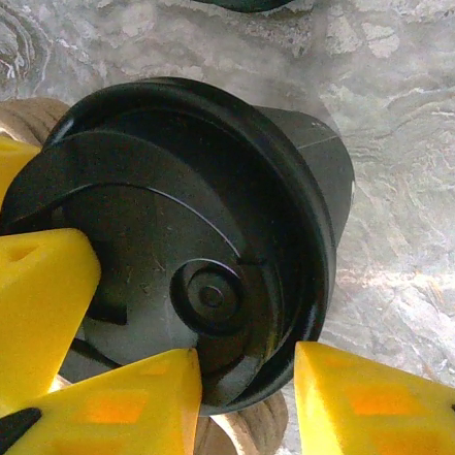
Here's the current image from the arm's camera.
Lining up the fingers on the lid at (190, 262) means moving them 0.5 inches left and 1.1 inches up.
